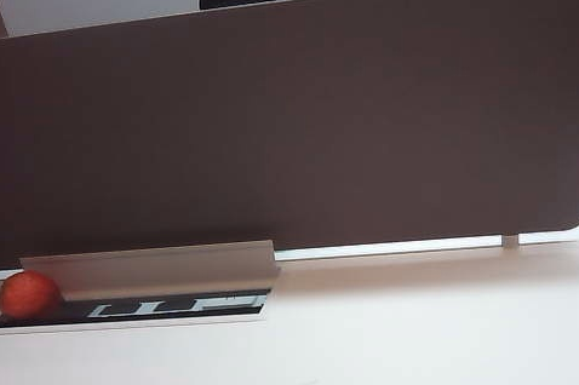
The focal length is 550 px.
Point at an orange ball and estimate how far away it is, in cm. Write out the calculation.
Location: (28, 294)
Opposite edges: (20, 272), (35, 317)
Apparent span = sqrt((35 - 20)**2 + (317 - 272)**2) = 47 px
Real span ~ 6.6 cm
Depth = focal length * real span / apparent span = 550 * 6.6 / 47 = 77.2 cm
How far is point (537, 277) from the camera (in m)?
0.672
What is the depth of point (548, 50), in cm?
62.6
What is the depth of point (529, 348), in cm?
54.9
